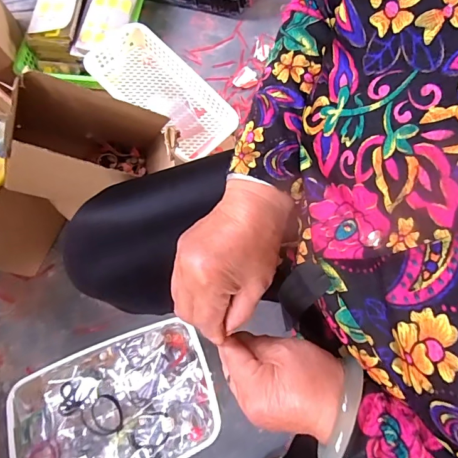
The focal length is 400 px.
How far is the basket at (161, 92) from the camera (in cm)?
71.6
